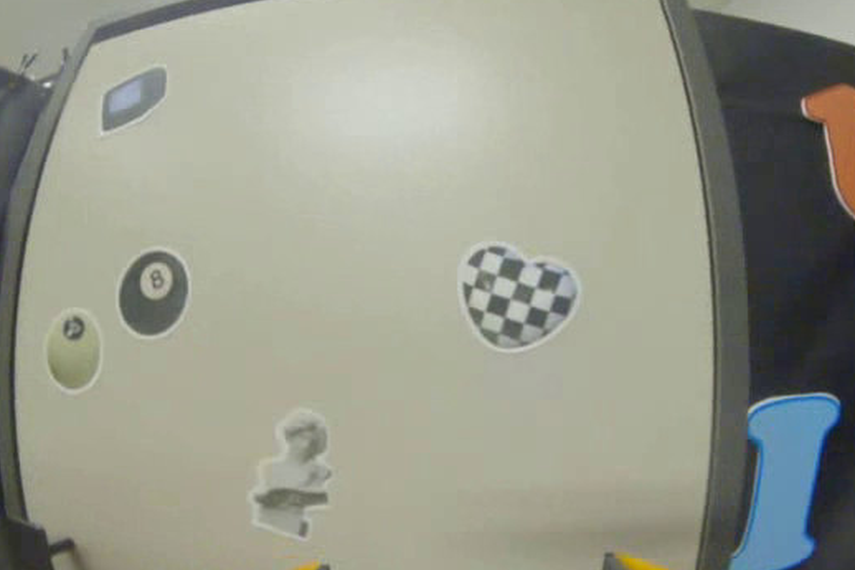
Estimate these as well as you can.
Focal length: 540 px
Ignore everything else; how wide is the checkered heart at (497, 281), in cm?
4.6 cm
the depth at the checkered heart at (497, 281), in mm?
220 mm
